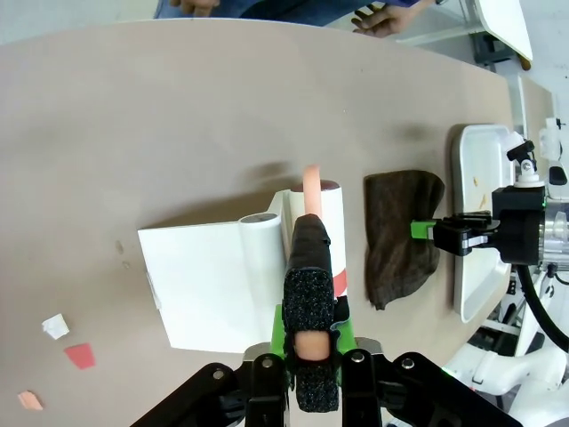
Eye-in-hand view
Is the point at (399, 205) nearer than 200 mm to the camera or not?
No.
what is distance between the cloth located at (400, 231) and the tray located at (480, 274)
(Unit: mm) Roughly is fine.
Just about 369 mm.
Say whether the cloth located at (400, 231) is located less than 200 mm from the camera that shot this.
No.
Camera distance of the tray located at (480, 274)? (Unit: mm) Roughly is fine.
Somewhere near 607 mm.
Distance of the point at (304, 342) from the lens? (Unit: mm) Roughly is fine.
Somewhere near 113 mm.
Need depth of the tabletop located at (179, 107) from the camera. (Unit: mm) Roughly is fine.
Somewhere near 230 mm.
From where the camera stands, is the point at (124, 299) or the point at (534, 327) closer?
The closer one is the point at (124, 299).
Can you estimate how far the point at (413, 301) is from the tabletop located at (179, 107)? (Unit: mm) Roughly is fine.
Approximately 410 mm.
